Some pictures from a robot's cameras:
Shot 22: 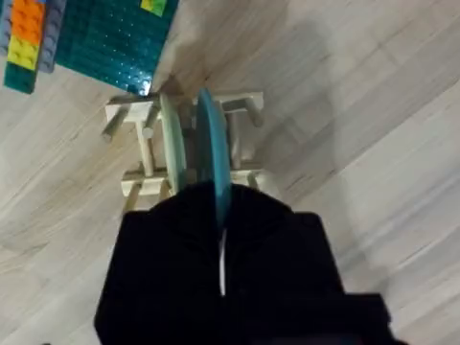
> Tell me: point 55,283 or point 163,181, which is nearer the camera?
point 163,181
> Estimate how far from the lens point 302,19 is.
about 27.2 centimetres
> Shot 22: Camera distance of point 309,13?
about 27.1 centimetres
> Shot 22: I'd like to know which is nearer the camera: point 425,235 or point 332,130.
point 332,130
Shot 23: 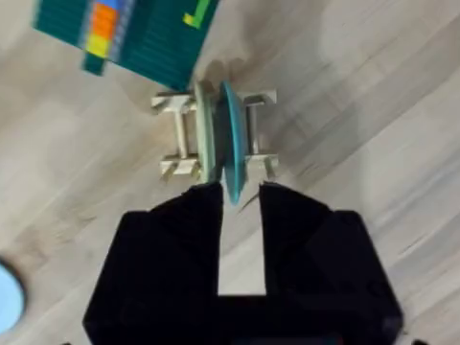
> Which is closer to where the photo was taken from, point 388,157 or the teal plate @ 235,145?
the teal plate @ 235,145
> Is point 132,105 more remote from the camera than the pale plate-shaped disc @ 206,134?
yes
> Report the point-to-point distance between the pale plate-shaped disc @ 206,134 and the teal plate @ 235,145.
about 2.3 centimetres
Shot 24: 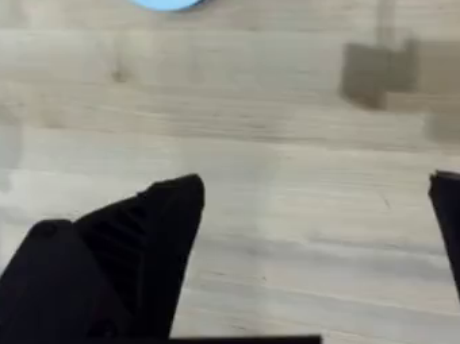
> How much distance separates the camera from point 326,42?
about 35.6 centimetres
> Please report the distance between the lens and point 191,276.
about 49.9 centimetres
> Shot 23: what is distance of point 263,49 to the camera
about 35.3 centimetres
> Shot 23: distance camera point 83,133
about 38.4 centimetres
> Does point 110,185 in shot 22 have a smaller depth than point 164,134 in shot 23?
yes
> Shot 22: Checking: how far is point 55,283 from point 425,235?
about 38.6 centimetres
